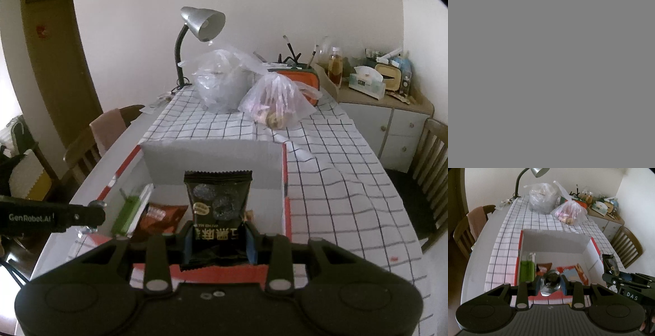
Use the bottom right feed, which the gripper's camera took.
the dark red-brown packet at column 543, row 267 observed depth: 30.4 centimeters
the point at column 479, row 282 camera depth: 26.5 centimeters
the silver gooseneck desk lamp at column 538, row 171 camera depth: 47.5 centimeters
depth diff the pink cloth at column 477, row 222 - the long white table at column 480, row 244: 18.5 centimeters
